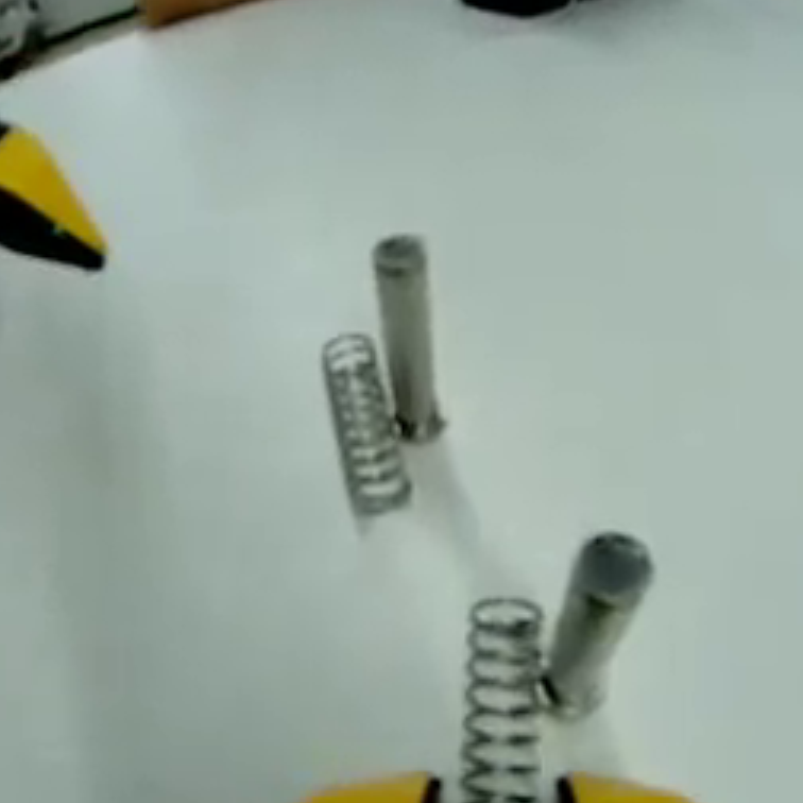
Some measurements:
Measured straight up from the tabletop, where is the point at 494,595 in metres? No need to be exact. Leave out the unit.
0.00
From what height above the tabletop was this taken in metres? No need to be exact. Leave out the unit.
0.14
